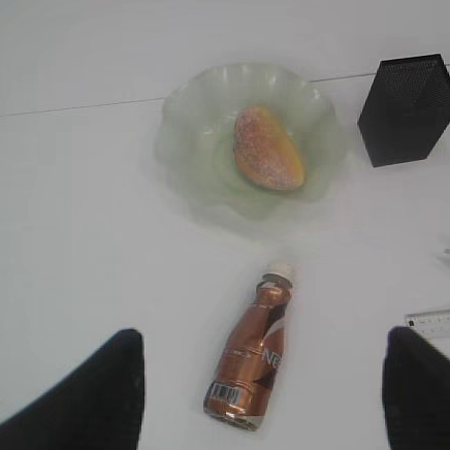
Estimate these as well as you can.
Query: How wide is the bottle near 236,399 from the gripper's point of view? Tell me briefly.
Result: Measured across, the bottle near 236,399 comes to 5.3 cm.
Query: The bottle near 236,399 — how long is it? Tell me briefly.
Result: Measured along its longest side, the bottle near 236,399 is about 16.2 cm.
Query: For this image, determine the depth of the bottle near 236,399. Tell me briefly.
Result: In this image, the depth of the bottle near 236,399 is roughly 45.4 cm.
